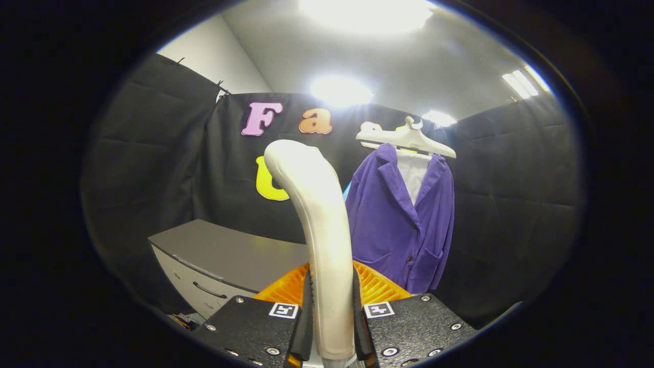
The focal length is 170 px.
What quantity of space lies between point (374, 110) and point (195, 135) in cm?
131.0

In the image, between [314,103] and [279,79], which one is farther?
[279,79]

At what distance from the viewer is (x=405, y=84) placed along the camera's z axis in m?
1.912

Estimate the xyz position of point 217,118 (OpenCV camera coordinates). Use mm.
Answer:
(-850, -621, 922)

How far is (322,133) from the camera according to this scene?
1024mm

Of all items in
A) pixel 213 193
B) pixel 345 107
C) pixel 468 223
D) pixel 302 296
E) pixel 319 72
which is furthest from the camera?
pixel 319 72

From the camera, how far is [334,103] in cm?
105.1

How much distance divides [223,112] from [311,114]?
70.4 cm

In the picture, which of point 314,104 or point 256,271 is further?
point 314,104

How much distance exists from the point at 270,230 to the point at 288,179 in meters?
0.948

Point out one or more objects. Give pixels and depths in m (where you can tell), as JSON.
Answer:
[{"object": "white hanger", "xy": [406, 137]}, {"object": "grey table", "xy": [230, 255], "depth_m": 0.508}, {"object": "purple jacket", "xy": [401, 225]}, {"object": "cream garment steamer", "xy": [319, 225], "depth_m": 0.113}]

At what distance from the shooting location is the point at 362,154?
102.5 cm

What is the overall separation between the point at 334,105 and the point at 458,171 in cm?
98.3

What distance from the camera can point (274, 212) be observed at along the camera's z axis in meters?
0.964

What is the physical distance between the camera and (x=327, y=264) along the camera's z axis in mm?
103

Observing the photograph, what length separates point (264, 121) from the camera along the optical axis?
0.988 metres

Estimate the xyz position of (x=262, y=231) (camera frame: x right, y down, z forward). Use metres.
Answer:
(-0.424, 0.289, 0.942)

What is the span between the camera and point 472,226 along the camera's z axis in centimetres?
62.0
